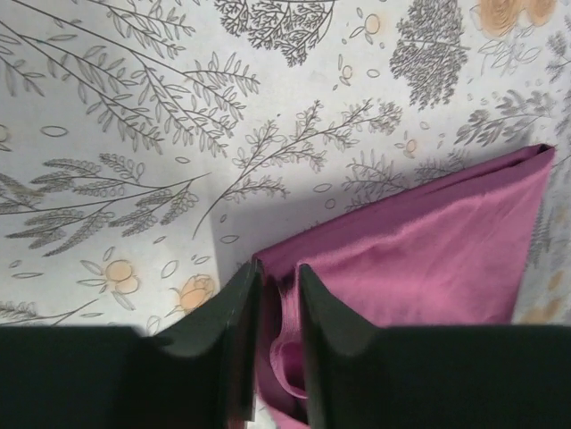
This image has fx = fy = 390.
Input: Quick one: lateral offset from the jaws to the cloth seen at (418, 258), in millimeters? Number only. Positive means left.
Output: -90
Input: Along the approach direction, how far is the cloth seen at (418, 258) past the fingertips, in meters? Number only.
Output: 0.058
